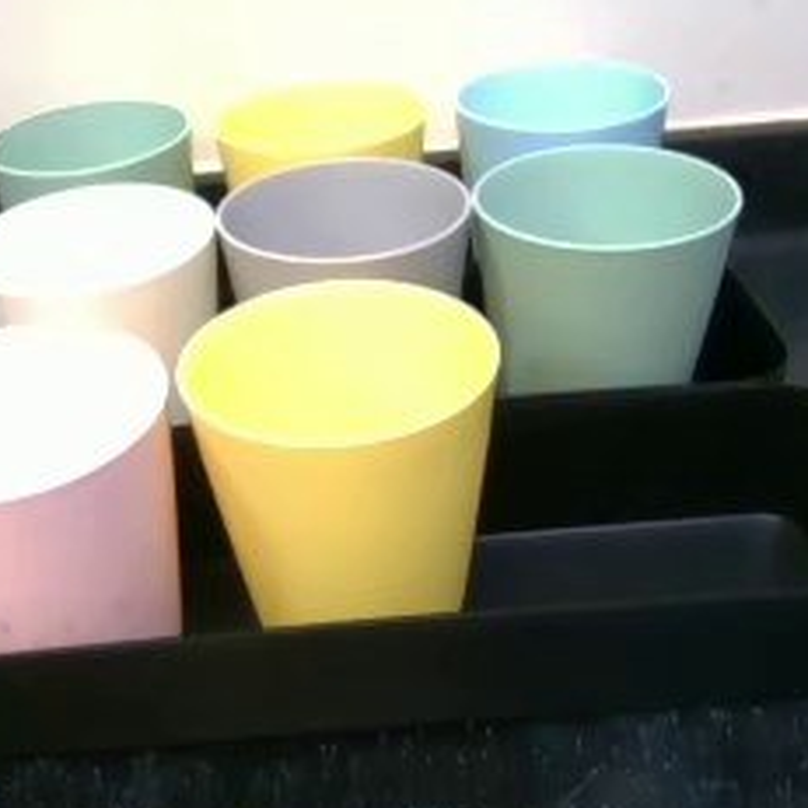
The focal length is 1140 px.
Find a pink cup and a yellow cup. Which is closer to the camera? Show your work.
Pink cup: pixel (47, 571), depth ≈ 24.9 cm
Yellow cup: pixel (334, 376), depth ≈ 29.5 cm
Comparison: 24.9 < 29.5
Closer to the camera: pink cup
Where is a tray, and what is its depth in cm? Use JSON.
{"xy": [715, 540], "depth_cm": 32.8}
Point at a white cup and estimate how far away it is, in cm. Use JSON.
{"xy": [92, 257], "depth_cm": 34.5}
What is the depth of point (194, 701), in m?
0.271
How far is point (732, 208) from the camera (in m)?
0.312
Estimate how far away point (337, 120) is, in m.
0.421
